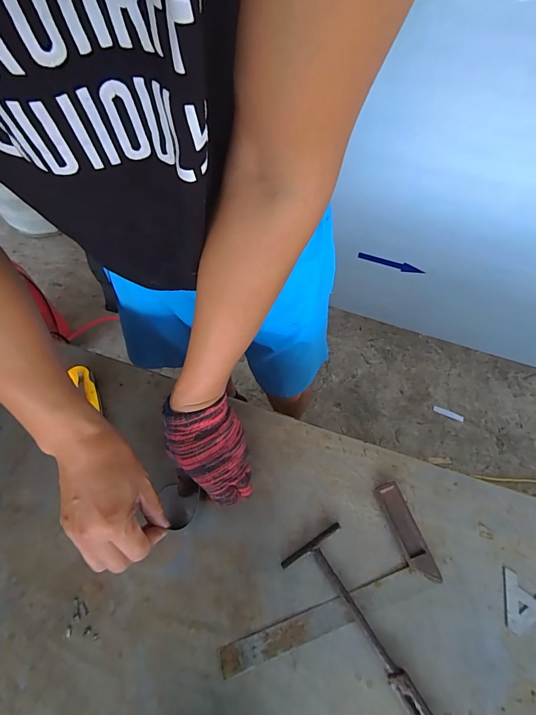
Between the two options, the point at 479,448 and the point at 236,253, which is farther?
the point at 479,448

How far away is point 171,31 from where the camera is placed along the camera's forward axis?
0.523 feet

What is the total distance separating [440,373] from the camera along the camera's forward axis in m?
1.36

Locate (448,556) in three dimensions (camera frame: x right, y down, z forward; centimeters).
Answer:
(20.7, 22.9, 42.4)

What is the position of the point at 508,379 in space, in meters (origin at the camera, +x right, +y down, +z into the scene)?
(0.874, 0.081, 1.339)

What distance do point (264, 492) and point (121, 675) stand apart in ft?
0.75

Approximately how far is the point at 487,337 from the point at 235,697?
1329 millimetres

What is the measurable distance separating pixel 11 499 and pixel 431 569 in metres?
0.50

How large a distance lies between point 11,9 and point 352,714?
1.869 ft

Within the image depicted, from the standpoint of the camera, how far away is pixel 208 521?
43.7 cm

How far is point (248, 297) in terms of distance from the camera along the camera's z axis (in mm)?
311

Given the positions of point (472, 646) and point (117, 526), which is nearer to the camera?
point (117, 526)

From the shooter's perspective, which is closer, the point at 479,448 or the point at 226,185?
the point at 226,185

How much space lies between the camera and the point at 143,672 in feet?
1.23

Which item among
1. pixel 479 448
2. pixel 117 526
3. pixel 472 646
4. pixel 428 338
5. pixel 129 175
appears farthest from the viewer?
pixel 428 338

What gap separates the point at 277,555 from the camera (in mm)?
422

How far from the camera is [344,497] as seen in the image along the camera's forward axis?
45.1cm

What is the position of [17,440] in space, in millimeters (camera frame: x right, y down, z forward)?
(-325, 107, 478)

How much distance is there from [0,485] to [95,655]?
22.6 cm

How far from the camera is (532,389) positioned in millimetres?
1320

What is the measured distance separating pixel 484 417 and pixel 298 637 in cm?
114.7

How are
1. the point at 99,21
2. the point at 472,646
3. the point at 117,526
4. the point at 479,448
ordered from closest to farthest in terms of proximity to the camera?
the point at 99,21 < the point at 117,526 < the point at 472,646 < the point at 479,448

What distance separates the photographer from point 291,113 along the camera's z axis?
0.21 meters
